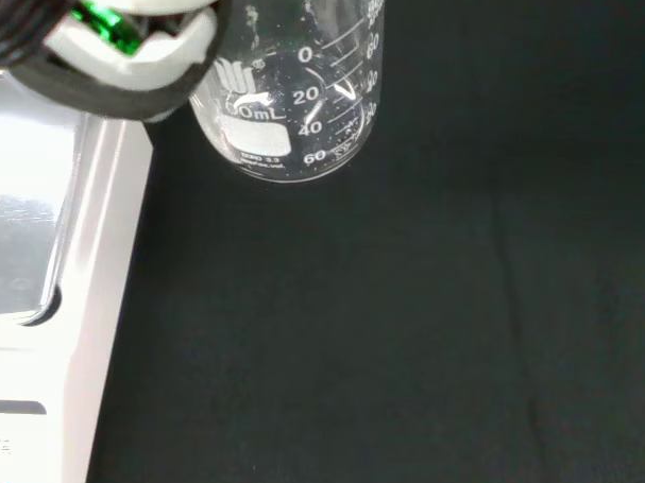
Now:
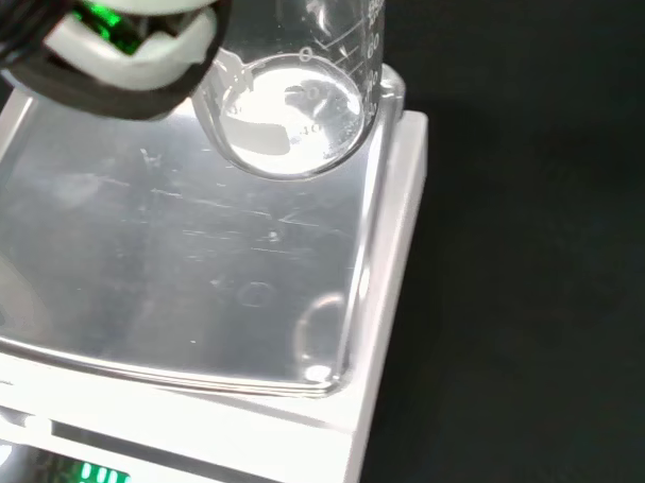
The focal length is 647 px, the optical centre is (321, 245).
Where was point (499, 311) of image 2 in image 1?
[215, 250]
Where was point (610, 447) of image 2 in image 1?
[301, 336]
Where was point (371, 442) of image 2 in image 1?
[111, 371]
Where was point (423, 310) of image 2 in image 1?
[153, 259]
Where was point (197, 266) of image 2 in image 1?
out of view
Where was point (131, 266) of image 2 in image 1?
out of view
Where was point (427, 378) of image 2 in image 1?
[157, 312]
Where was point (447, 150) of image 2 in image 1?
[169, 129]
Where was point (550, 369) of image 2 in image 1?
[256, 287]
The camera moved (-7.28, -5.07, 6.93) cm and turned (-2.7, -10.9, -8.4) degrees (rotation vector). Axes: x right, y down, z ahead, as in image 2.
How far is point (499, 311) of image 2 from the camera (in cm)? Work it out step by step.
In image 1: (215, 250)
Lens distortion: small
Corrected for the turn = (215, 250) rotated by (2.7, 10.9, 8.4) degrees = (341, 213)
Disparity in x = 341 − 499 = -158 px
Pixels from centre = 341 − 321 = 20 px
Depth = (focal length × move right − pixels from centre × move ahead) ÷ disparity = (647 × (-7.28) − 20 × 6.93) ÷ (-158) = (-4710.16 − 138.6) ÷ (-158) = -4848.76 ÷ (-158) = 30.7 cm
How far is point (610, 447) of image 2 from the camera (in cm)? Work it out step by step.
In image 1: (301, 336)
Lens distortion: small
Corrected for the turn = (301, 336) rotated by (2.7, 10.9, 8.4) degrees = (413, 311)
Disparity in x = 413 − 610 = -197 px
Pixels from centre = 413 − 321 = 92 px
Depth = (focal length × move right − pixels from centre × move ahead) ÷ disparity = (647 × (-7.28) − 92 × 6.93) ÷ (-197) = (-4710.16 − 637.56) ÷ (-197) = -5347.72 ÷ (-197) = 27.1 cm
